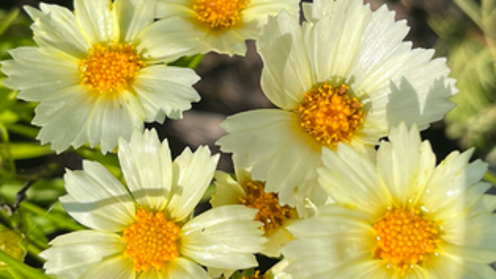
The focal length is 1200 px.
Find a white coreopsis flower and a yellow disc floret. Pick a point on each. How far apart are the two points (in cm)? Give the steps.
White coreopsis flower: pixel (403, 245), depth ≈ 21.7 cm
Yellow disc floret: pixel (331, 114), depth ≈ 22.4 cm
Gap in the image plane ≈ 2.7 cm
Depth gap = 22.4 − 21.7 = 0.7 cm
Straight-line distance = √(gap in the image plane² + depth gap²) = √(2.7² + 0.7²) = 2.8 cm
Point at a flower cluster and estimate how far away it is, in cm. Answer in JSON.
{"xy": [194, 264], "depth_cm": 21.9}
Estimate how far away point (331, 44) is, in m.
0.223
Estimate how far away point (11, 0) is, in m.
0.444
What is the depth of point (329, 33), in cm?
22.2
